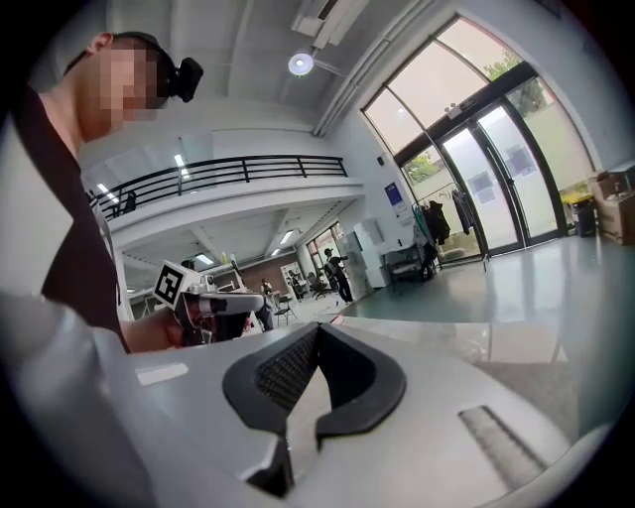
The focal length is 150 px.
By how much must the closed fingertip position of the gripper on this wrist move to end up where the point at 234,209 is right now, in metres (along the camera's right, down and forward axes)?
(-1.388, -0.671, 2.079)

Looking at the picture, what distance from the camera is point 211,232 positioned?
293.8 cm

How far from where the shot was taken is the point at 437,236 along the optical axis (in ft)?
7.477

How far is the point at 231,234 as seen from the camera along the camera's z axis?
11.495 ft

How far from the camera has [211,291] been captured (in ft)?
0.762

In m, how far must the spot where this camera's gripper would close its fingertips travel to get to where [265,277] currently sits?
5.638

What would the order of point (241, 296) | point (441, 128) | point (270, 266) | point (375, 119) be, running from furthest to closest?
point (270, 266) > point (375, 119) > point (441, 128) > point (241, 296)

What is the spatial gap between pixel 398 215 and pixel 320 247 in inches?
109.81

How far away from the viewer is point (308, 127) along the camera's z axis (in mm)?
3626

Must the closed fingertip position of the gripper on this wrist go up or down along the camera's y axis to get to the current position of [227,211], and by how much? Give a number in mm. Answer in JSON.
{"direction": "up", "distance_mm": 631}

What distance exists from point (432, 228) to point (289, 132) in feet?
13.750

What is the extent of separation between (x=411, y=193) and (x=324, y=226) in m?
2.886

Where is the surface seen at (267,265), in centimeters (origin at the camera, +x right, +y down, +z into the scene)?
(-198.0, 63.7, 532.0)

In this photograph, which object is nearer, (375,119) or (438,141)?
(438,141)

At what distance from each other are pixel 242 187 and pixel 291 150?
1.866 meters

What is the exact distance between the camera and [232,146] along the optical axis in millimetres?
2712

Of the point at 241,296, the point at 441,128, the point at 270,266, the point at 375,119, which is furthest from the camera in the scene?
the point at 270,266

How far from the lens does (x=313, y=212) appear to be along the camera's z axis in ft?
14.160

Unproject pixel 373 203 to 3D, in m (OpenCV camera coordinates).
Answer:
(1.279, -1.081, 3.474)

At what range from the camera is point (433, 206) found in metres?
2.283

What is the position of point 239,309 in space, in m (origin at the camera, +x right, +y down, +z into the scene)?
(-0.132, 0.099, 0.215)

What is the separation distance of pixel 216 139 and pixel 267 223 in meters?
2.437

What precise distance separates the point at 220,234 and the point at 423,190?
468.6 centimetres

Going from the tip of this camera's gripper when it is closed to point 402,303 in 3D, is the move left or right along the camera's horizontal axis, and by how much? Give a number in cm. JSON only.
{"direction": "right", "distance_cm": 132.2}

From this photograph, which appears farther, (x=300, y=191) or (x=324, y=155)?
(x=324, y=155)

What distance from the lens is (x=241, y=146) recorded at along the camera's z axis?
9.195ft

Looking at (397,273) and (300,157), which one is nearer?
(397,273)
